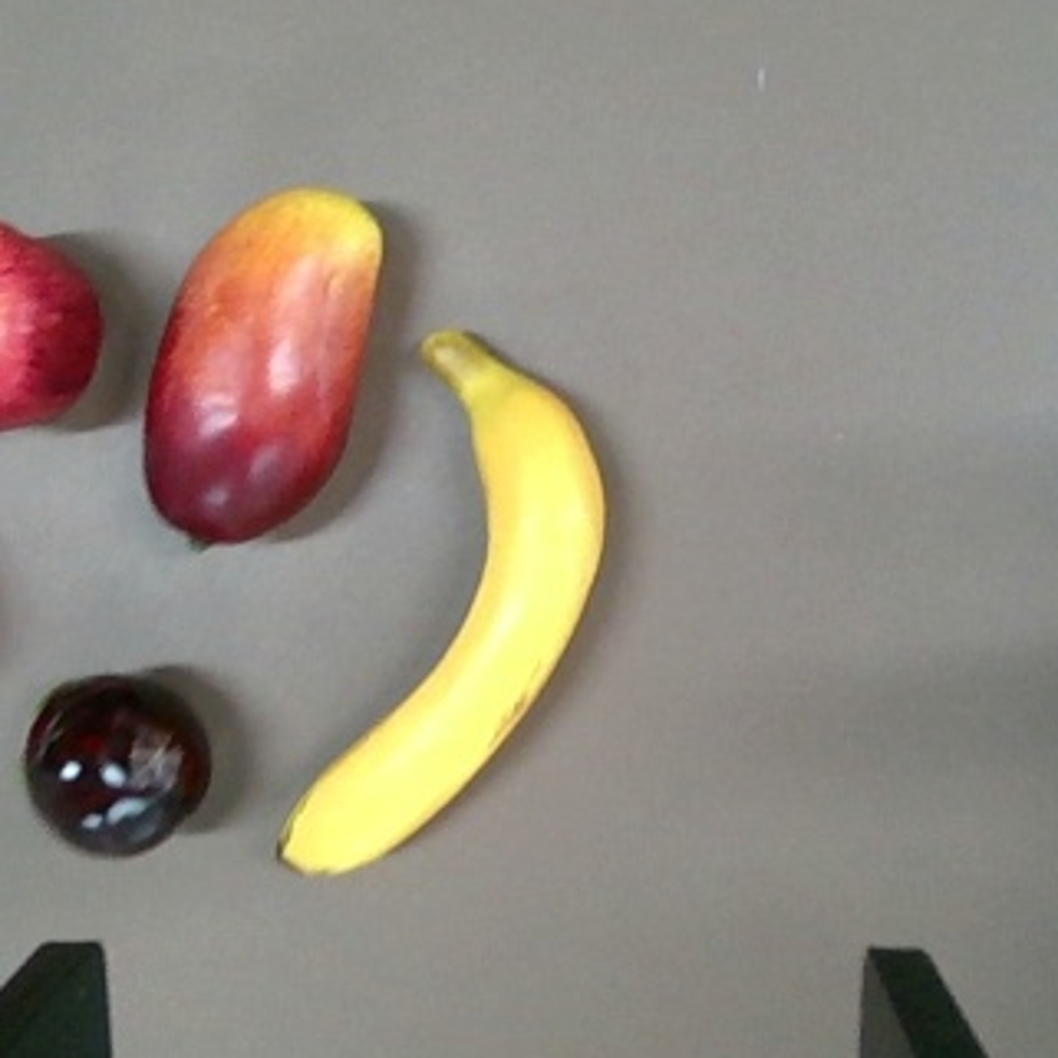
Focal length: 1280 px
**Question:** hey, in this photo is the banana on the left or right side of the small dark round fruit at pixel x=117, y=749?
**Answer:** Right.

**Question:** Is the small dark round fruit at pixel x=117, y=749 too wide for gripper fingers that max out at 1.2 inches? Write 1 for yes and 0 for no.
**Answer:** 1

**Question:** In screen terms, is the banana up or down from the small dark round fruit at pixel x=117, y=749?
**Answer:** Up.

